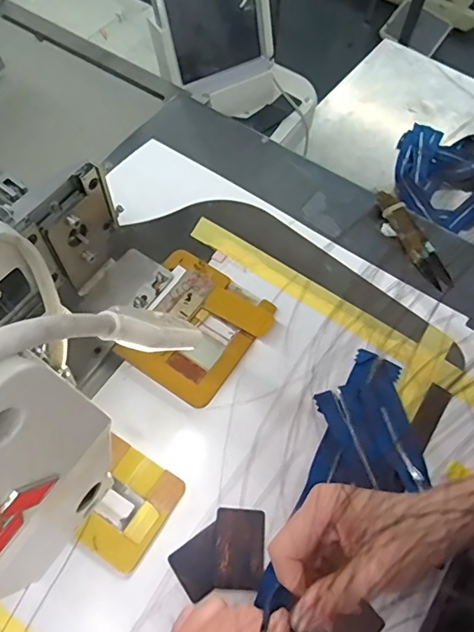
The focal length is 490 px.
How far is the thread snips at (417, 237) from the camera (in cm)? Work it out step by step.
Endpoints: (379, 191), (446, 287)
Actual size ~ 11.2 cm
Size in the image = sqrt((446 - 379)**2 + (287 - 191)**2) = 117 px
Distance = focal length * actual size / size in the image = 490 * 11.2 / 117 = 46.9 cm
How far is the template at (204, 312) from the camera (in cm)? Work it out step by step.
Endpoints: (227, 277), (160, 385)
Actual size ~ 10.8 cm
Size in the image = sqrt((227 - 160)**2 + (385 - 277)**2) = 127 px
Distance = focal length * actual size / size in the image = 490 * 10.8 / 127 = 41.7 cm
